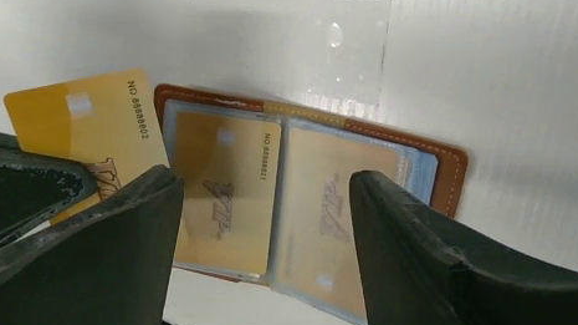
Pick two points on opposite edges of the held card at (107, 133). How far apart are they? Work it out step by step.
Physical span ≈ 5.2 cm
Edge pixels: (27, 152), (157, 123)
Span in pixels = sqrt((157 - 27)^2 + (152 - 123)^2) = 133 px
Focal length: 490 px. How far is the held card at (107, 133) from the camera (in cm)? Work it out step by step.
Depth = focal length * physical span / span in pixels = 490 * 5.2 / 133 = 19.2 cm
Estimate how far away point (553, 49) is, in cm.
18.9
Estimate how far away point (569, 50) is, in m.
0.19
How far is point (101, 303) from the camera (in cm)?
8.3
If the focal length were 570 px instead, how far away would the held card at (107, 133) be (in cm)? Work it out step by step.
Depth = focal length * physical span / span in pixels = 570 * 5.2 / 133 = 22.3 cm
